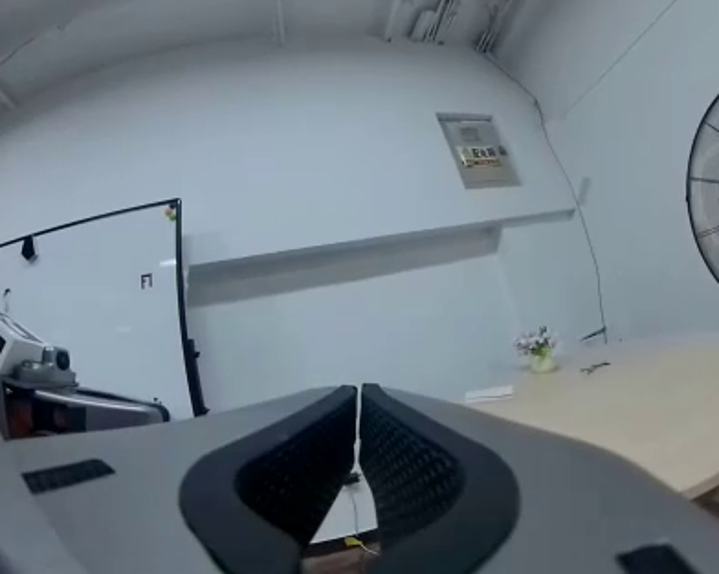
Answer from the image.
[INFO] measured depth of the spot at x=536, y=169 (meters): 1.50
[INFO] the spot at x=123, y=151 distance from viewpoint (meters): 1.12
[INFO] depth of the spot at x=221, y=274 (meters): 1.23
